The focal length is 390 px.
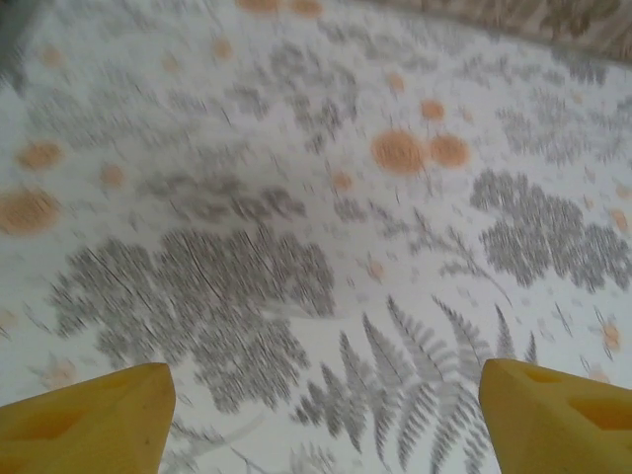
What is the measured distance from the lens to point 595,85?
1.158 ft

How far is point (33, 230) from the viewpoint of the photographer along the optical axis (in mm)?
219

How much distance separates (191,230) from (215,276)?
1.33 inches

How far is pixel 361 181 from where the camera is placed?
268mm

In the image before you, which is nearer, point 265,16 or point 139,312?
point 139,312

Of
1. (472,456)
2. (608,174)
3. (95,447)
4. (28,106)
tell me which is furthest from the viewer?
(608,174)

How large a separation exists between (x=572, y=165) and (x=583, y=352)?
0.15 meters

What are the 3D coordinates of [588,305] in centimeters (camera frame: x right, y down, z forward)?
(18.3, 4.6, 25.9)

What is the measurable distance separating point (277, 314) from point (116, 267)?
0.316 feet

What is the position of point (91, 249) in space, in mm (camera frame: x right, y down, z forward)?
(-131, 7, 220)

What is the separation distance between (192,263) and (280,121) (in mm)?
121

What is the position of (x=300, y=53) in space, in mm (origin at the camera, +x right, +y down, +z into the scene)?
(-15, -148, 308)

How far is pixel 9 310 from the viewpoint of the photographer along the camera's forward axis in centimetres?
20.1

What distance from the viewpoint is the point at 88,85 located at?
263 millimetres

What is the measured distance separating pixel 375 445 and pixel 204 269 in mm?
136

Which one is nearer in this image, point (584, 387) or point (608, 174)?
point (584, 387)

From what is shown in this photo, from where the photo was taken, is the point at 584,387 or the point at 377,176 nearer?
the point at 584,387

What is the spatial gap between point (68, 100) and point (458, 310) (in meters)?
0.29

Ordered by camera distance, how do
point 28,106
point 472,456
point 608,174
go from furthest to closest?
point 608,174
point 28,106
point 472,456

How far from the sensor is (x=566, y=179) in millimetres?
301

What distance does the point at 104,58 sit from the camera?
0.27m

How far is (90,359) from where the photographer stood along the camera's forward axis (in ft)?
0.65

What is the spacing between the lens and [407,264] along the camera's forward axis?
0.25m
